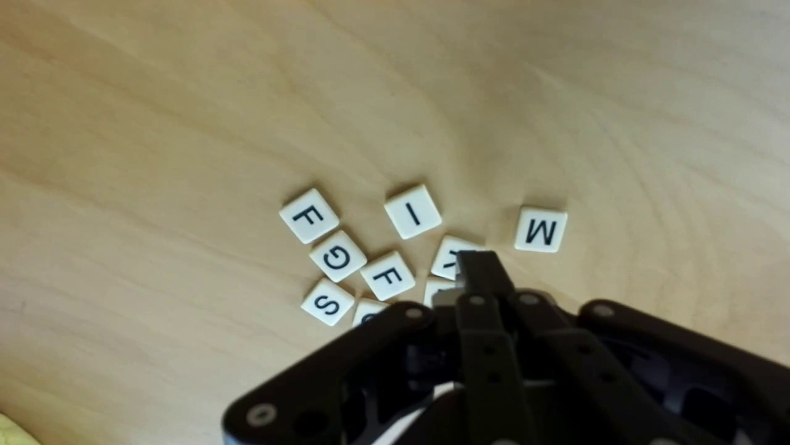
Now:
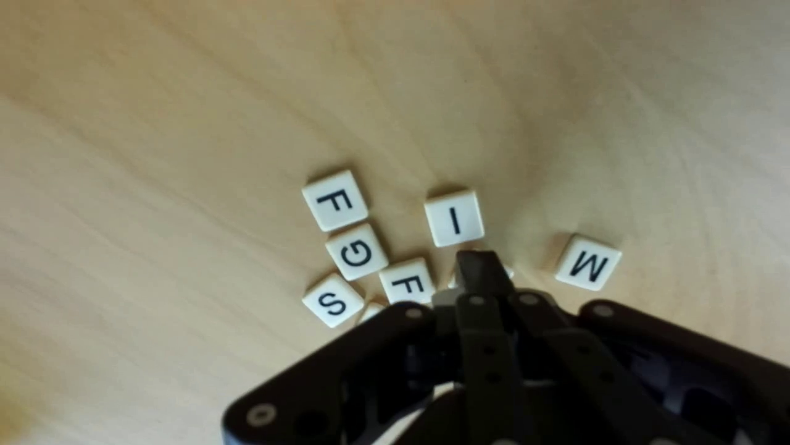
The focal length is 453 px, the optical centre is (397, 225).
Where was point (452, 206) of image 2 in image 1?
[407, 202]
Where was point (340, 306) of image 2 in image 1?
[334, 306]
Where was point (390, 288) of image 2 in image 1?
[373, 282]
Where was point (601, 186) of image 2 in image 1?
[534, 160]
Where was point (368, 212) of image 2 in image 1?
[339, 221]
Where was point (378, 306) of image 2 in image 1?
[368, 301]
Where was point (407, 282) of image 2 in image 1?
[386, 274]
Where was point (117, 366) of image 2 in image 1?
[163, 390]
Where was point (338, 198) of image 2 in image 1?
[310, 213]
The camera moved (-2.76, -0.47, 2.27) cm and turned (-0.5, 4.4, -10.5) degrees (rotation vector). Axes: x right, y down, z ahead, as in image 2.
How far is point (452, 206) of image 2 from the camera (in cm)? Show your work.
Same point in image 1: (407, 202)
Lens distortion: small
With the camera's turn undone = (407, 202) rotated by (0.5, -4.4, 10.5) degrees = (377, 197)
Parallax in x = 377 - 452 = -75 px
Pixels from centre = 377 - 397 = -20 px
Depth = (focal length * move right - pixels from centre * move ahead) / parallax = (453 * (-2.76) - (-20) * 2.27) / (-75) = (-1250.28 - (-45.4)) / (-75) = -1204.88 / (-75) = 16.1 cm
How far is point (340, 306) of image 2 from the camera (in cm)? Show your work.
Same point in image 1: (334, 306)
Lens distortion: small
With the camera's turn undone = (334, 306) rotated by (0.5, -4.4, 10.5) degrees = (285, 287)
Parallax in x = 285 - 340 = -55 px
Pixels from centre = 285 - 397 = -112 px
Depth = (focal length * move right - pixels from centre * move ahead) / parallax = (453 * (-2.76) - (-112) * 2.27) / (-55) = (-1250.28 - (-254.24)) / (-55) = -996.04 / (-55) = 18.1 cm
